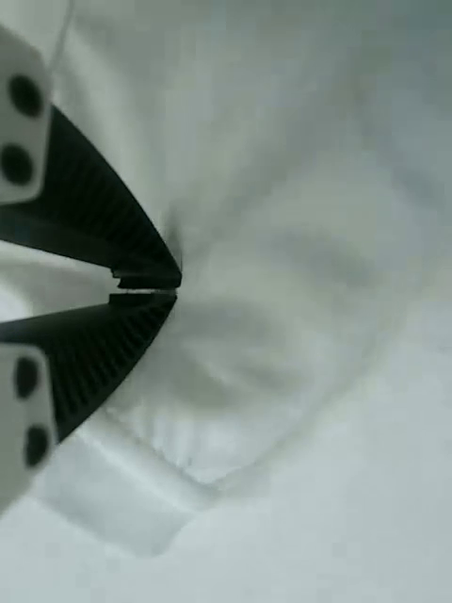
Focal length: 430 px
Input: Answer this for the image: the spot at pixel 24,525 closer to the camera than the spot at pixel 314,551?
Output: nope
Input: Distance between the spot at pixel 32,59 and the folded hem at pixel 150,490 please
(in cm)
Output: About 12.4 cm, straight-line.
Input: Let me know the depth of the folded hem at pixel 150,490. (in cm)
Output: 14.0 cm or so.
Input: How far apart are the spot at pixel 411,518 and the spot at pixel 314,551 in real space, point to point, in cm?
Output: Approximately 2.9 cm.
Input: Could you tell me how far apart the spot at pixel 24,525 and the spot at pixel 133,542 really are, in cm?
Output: About 4.5 cm, straight-line.
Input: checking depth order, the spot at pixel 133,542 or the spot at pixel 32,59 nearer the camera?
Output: That would be the spot at pixel 32,59.
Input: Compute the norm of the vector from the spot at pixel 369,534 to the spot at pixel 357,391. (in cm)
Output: 3.8 cm or so.
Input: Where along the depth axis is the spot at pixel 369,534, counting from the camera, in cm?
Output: 11.7 cm or so.
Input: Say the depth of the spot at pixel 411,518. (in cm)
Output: The depth is 11.4 cm.
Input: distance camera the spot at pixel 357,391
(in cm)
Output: Roughly 12.1 cm from the viewpoint.
